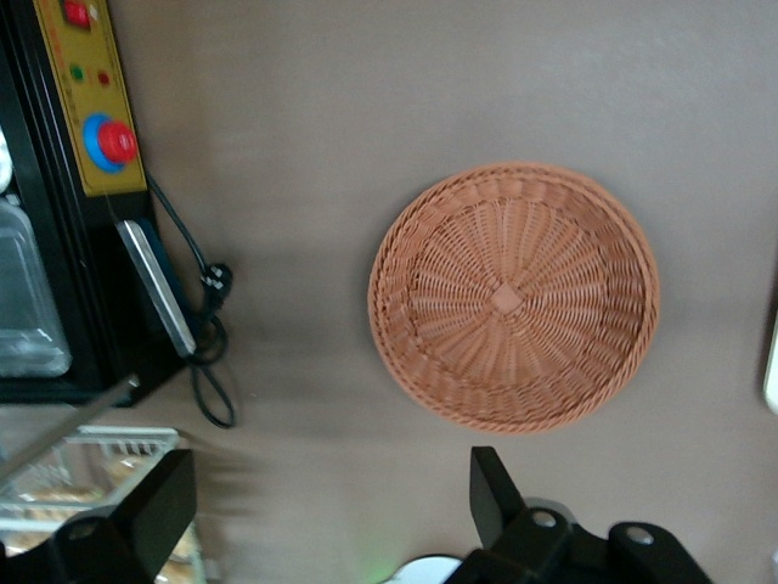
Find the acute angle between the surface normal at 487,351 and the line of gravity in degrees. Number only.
1
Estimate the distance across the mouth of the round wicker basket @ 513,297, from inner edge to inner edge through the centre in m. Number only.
0.274
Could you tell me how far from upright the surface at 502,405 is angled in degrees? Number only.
34
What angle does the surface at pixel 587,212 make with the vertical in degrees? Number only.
33
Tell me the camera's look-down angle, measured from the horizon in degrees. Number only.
71
